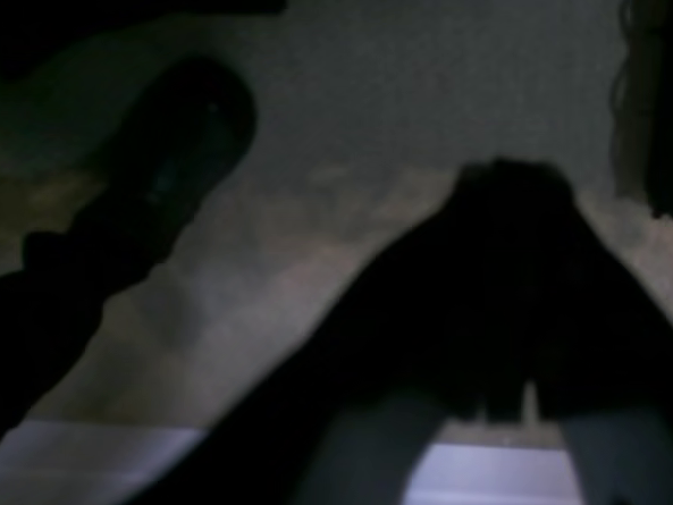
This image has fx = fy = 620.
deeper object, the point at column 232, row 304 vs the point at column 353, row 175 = The point at column 232, row 304
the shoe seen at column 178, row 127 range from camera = 65.3 cm
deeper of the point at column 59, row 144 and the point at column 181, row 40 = The point at column 59, row 144
